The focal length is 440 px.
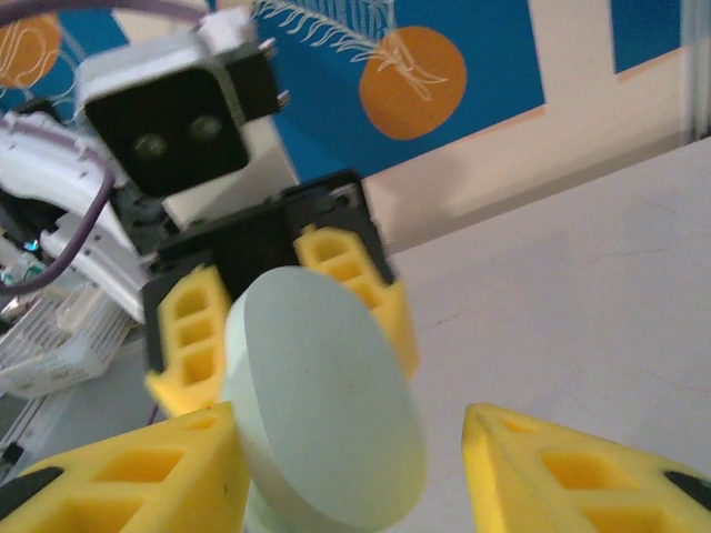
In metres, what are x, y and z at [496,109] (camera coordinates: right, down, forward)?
(0.229, -0.247, 0.687)

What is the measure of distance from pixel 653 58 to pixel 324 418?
2.685 feet

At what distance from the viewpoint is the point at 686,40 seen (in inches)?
25.43

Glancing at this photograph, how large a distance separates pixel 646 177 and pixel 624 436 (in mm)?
441

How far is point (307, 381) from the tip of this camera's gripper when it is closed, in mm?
20

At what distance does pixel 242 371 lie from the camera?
0.262ft

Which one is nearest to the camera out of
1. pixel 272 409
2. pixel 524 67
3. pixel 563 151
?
pixel 272 409

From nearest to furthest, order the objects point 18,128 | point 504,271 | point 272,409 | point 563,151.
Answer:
point 272,409 < point 18,128 < point 504,271 < point 563,151

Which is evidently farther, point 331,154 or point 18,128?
point 331,154

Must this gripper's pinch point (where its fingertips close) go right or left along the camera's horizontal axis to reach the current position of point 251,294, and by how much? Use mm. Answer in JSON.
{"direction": "left", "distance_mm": 22}

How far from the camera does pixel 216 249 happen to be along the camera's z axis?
0.166 m

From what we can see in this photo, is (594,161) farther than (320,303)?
Yes

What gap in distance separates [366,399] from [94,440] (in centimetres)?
75.5

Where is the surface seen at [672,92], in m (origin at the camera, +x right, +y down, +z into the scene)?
(0.513, -0.275, 0.689)

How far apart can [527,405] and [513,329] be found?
10.9 cm

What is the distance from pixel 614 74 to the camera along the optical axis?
66.8 centimetres

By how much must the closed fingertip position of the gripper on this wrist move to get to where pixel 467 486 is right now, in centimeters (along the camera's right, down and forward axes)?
(10.5, 17.2, 30.7)

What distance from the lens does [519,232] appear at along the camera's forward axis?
0.666 m

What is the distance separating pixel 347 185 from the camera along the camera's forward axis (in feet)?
0.593

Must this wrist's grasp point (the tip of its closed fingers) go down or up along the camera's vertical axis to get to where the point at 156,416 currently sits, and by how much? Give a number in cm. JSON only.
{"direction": "down", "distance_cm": 19.8}

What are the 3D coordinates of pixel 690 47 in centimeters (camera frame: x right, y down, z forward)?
(50.7, -32.6, 64.8)

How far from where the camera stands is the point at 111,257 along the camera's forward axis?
44.8cm

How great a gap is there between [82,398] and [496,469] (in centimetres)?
90.1

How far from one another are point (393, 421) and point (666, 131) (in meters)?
0.861

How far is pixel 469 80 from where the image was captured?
2.168 feet

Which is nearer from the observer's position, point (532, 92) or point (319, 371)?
point (319, 371)

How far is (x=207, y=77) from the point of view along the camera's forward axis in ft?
0.404
